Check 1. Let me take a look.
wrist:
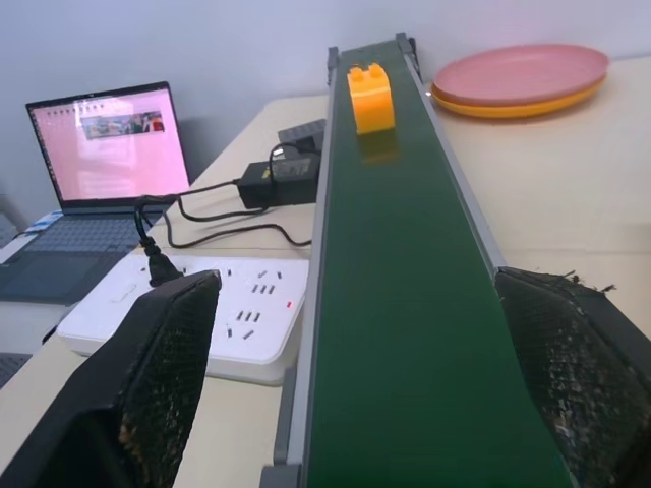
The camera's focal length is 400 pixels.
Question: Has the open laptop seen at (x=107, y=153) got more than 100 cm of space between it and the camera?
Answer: No.

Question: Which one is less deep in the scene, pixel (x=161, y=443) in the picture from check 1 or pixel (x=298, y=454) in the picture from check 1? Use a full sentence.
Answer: Measured from the camera, the closer of pixel (x=161, y=443) in the picture from check 1 and pixel (x=298, y=454) in the picture from check 1 is pixel (x=161, y=443) in the picture from check 1.

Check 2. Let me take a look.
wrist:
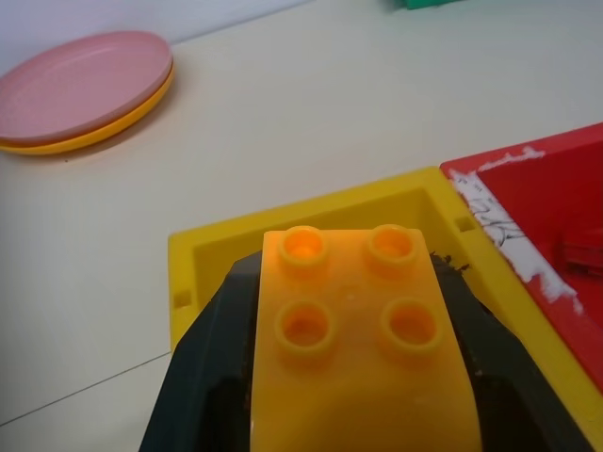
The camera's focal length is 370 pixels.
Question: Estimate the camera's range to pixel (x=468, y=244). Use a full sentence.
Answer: Pixel (x=468, y=244) is at a depth of 13.9 cm.

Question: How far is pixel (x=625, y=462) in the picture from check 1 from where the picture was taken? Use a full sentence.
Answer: The depth of pixel (x=625, y=462) in the picture from check 1 is 6.1 cm.

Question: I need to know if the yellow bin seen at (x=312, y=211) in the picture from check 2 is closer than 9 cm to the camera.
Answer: No.

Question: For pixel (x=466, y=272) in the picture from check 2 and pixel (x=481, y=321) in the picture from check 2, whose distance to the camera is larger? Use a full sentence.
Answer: Of pixel (x=466, y=272) in the picture from check 2 and pixel (x=481, y=321) in the picture from check 2, the more remote from the camera is pixel (x=466, y=272) in the picture from check 2.

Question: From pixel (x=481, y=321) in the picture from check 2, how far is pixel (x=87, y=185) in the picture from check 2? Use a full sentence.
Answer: The direct distance between pixel (x=481, y=321) in the picture from check 2 and pixel (x=87, y=185) in the picture from check 2 works out to 33.9 cm.

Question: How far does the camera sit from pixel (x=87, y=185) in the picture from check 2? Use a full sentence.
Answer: Relative to the camera, pixel (x=87, y=185) in the picture from check 2 sits at a depth of 32.1 cm.

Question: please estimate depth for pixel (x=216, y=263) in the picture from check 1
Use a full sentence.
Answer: From the look of it, pixel (x=216, y=263) in the picture from check 1 is 32.4 cm from the camera.

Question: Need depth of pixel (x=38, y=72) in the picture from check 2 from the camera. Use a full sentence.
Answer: Looking through the camera, pixel (x=38, y=72) in the picture from check 2 is about 42.0 cm away.

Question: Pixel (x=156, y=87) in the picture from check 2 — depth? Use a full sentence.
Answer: The distance between the lens and pixel (x=156, y=87) in the picture from check 2 is 36.2 cm.

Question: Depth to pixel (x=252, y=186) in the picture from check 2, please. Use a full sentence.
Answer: The range from the camera to pixel (x=252, y=186) in the picture from check 2 is 28.7 cm.

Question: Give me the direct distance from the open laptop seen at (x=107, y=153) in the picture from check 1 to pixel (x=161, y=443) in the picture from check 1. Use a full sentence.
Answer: The 3D distance between the open laptop seen at (x=107, y=153) in the picture from check 1 and pixel (x=161, y=443) in the picture from check 1 comes to 87.6 cm.

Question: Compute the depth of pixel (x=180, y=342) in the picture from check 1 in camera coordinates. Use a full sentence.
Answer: The camera sees pixel (x=180, y=342) in the picture from check 1 at a depth of 7.4 cm.

